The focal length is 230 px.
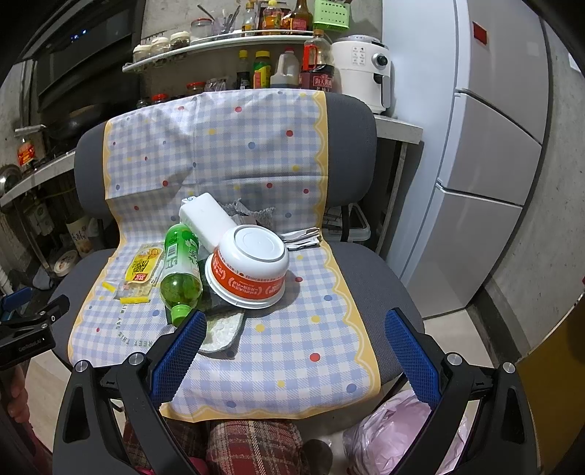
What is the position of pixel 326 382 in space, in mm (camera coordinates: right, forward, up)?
(44, 274, -187)

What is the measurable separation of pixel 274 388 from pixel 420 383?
25.4 centimetres

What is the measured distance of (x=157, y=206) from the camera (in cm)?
49.2

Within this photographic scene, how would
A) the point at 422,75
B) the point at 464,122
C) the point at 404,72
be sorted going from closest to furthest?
1. the point at 464,122
2. the point at 422,75
3. the point at 404,72

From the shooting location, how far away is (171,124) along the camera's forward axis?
0.406 m

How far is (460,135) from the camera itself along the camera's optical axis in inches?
14.97

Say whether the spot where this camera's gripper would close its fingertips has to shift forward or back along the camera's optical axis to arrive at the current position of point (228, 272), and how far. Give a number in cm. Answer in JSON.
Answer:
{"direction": "forward", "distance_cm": 18.9}

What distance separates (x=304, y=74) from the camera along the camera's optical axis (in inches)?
21.75

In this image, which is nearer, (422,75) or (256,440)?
(256,440)

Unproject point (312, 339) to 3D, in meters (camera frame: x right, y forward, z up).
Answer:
(0.028, 0.328, -0.140)

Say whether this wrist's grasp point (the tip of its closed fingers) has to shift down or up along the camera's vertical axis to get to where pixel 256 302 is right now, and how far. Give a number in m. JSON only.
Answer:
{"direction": "down", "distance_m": 0.047}

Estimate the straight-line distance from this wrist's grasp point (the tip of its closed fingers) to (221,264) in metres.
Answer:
0.224

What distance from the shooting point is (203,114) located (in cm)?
40.5

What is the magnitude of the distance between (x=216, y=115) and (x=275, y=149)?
156 millimetres

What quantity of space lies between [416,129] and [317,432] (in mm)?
959

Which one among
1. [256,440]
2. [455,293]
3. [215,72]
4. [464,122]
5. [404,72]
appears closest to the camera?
[256,440]

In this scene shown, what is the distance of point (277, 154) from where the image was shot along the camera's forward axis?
0.458m

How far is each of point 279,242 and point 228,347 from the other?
0.607ft

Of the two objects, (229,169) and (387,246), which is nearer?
(229,169)

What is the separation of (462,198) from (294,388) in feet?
2.010

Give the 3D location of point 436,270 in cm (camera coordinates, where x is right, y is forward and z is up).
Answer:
(48.1, 66.1, -7.2)

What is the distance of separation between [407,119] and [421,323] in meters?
0.637

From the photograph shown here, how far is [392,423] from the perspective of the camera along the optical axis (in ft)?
1.090

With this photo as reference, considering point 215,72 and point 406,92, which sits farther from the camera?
point 215,72

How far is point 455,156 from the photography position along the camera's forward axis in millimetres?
417

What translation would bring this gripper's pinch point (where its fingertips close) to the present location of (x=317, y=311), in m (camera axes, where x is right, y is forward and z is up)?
(0.038, 0.246, -0.069)

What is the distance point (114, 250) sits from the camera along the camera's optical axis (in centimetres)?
49.5
